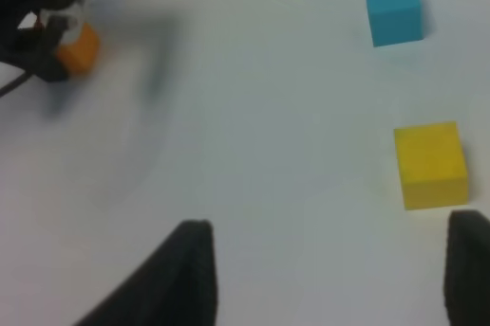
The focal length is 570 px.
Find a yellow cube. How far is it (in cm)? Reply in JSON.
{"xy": [432, 164], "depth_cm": 35.4}
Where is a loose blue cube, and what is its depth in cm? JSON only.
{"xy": [394, 7], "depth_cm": 43.1}
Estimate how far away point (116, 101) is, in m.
0.48
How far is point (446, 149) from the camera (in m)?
0.36
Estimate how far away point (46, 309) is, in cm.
8.5
